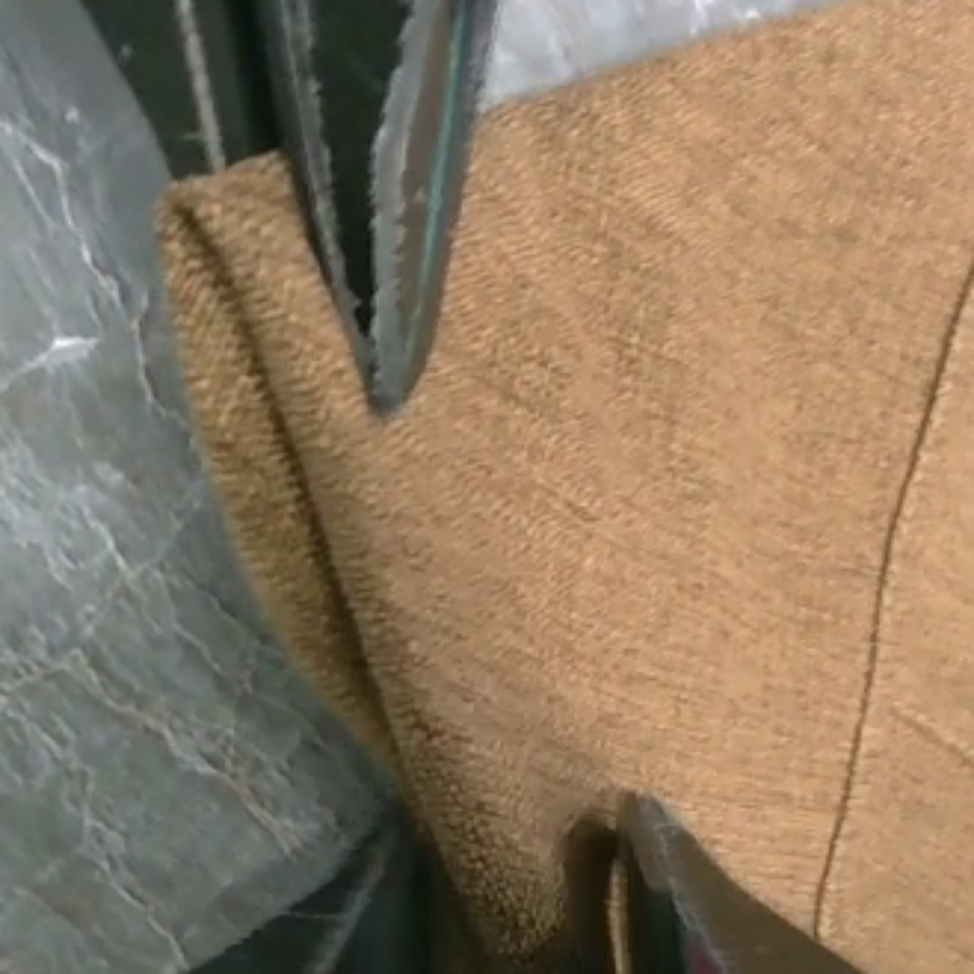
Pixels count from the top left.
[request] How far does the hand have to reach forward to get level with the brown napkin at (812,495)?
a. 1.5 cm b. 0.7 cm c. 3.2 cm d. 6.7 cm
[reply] d.
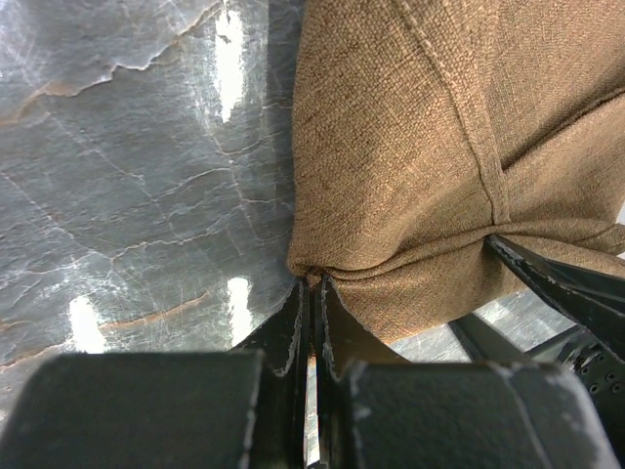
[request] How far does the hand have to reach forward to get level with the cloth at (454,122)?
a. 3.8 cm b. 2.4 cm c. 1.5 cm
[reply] a.
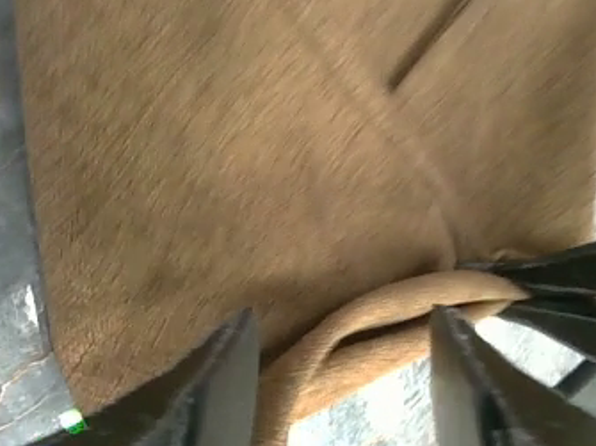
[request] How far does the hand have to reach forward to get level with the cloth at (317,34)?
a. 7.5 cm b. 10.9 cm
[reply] a.
